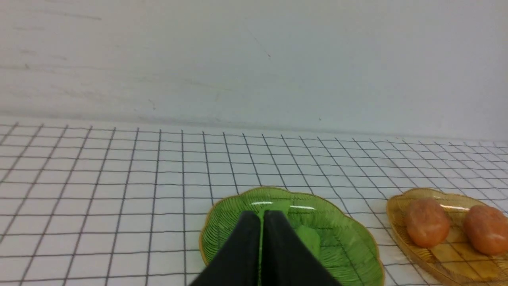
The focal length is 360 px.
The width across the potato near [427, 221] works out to 68 mm.
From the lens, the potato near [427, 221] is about 560 mm away.
